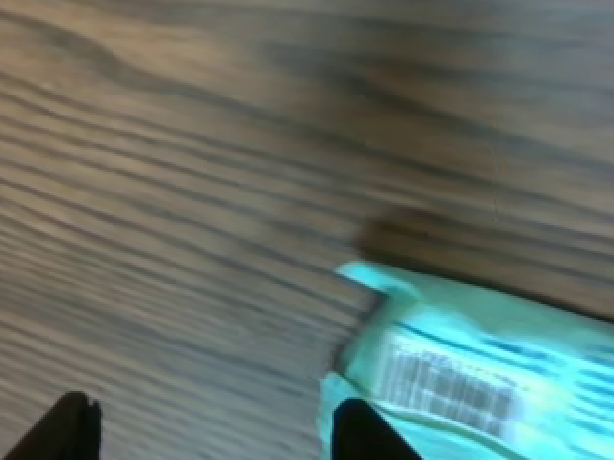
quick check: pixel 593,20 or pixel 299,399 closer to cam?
pixel 593,20
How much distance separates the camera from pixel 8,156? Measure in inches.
6.1 in
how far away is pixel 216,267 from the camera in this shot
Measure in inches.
6.0 in
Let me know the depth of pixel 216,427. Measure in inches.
6.4 in
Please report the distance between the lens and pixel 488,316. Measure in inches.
5.6 in
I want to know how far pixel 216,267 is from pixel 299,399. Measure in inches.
1.5 in
